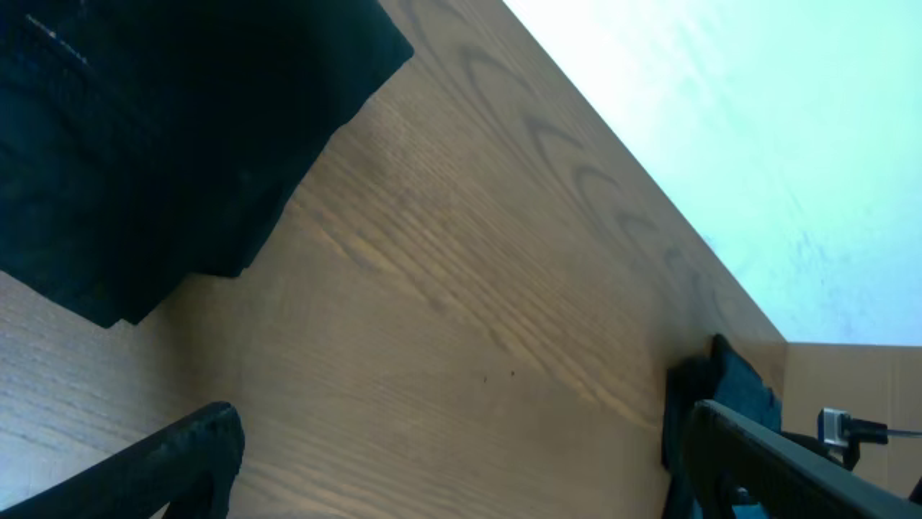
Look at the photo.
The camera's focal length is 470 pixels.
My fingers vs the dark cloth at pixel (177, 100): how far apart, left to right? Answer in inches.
It comes to 5.8 in to the left.
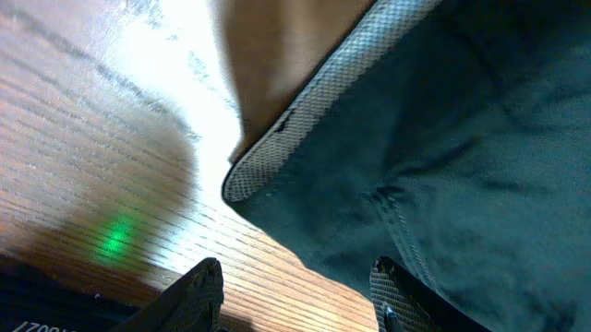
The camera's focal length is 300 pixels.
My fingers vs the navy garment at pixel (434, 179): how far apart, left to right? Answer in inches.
It comes to 2.4 in to the right.
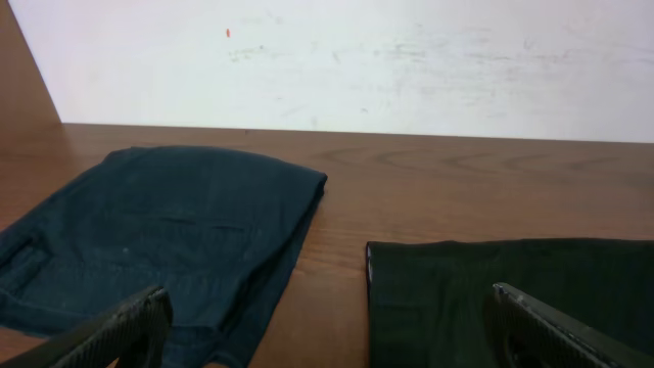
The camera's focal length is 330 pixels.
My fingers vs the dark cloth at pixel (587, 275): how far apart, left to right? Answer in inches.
It comes to 9.5 in to the right.
